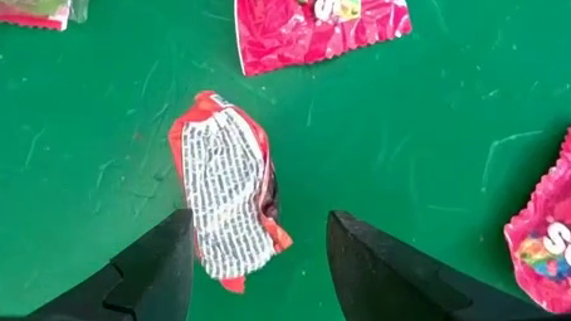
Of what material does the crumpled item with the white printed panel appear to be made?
It appears to be made of thin, flexible plastic film.

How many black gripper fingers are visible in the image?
There are two black gripper fingers visible.

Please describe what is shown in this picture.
The picture shows a crumpled orange-red packet with a white printed panel lying on a scuffed green surface, with bright pink packets partly visible around it and a black gripper at the lower edge.

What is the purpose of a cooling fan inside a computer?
A cooling fan moves air through the computer to prevent its components from overheating.

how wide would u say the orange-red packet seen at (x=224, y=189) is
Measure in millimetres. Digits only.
31

